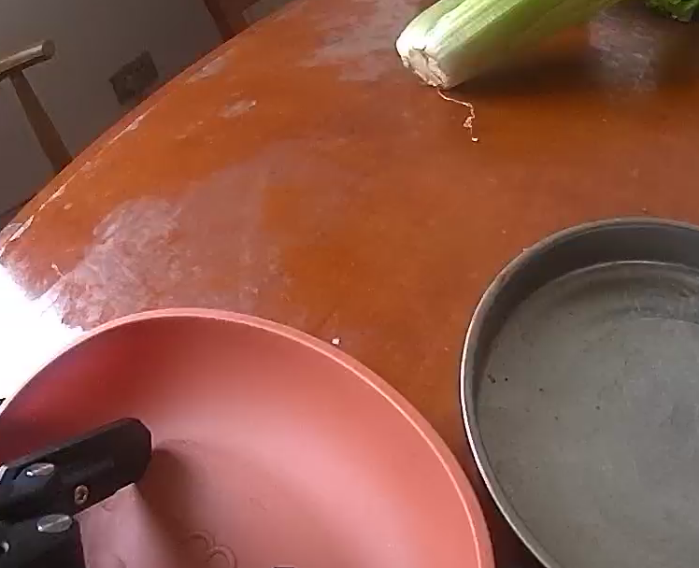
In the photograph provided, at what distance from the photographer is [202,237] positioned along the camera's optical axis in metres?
0.232

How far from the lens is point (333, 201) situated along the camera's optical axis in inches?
9.20

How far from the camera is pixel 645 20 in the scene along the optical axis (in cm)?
35.2

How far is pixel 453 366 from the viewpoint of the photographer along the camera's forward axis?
6.71 inches

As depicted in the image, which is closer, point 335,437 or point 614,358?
point 335,437

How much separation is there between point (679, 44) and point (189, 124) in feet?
1.031

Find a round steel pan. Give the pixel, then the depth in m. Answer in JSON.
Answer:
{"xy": [681, 428], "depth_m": 0.143}

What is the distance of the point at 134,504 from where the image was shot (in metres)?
0.145

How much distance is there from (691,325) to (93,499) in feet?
0.611

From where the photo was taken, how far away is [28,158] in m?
0.882

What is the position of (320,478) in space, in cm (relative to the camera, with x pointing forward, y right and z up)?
(13.7, -0.8, -4.8)

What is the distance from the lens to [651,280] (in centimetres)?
17.8

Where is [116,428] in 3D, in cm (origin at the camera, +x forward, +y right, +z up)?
(14.2, -6.3, -3.6)

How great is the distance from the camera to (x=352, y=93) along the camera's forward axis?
296mm

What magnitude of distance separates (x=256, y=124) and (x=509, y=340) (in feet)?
0.608

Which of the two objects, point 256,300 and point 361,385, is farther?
point 256,300

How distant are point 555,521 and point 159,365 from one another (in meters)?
0.118

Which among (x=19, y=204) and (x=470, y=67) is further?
(x=19, y=204)
